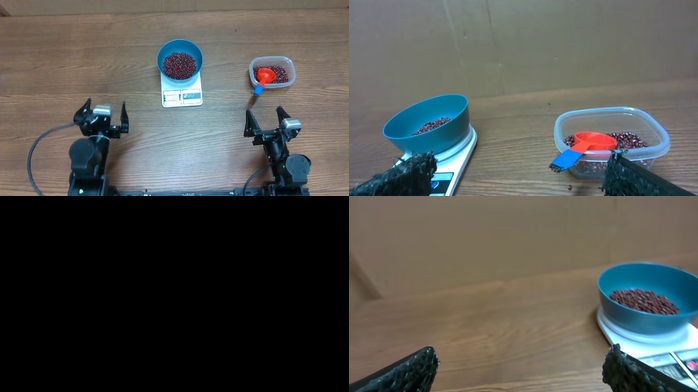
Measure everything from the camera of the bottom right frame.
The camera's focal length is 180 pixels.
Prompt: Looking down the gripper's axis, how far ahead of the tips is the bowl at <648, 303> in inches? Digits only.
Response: 8.5

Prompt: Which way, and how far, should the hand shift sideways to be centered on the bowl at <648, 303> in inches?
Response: 9.1 right

